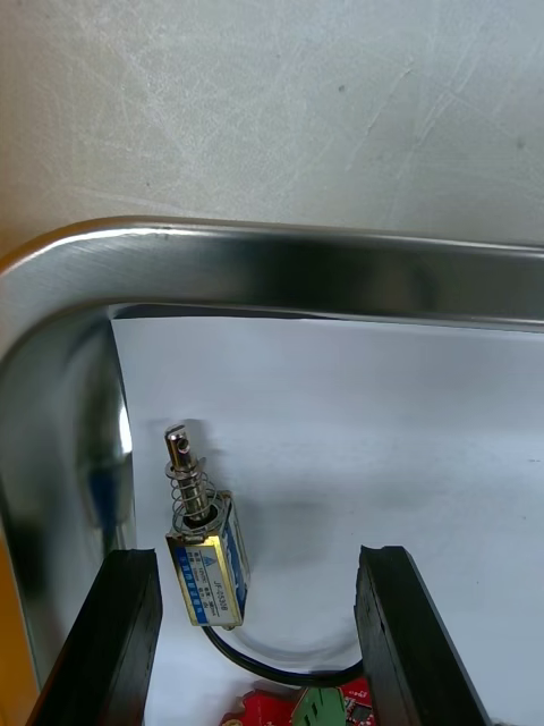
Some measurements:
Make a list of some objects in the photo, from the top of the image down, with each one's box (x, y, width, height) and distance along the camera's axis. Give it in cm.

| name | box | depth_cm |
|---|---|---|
| metal tray | [0, 218, 544, 466] | 9.6 |
| white paper sheet | [114, 318, 430, 408] | 10.8 |
| metal solenoid | [164, 424, 85, 204] | 10.1 |
| red circuit board | [221, 678, 154, 48] | 13.8 |

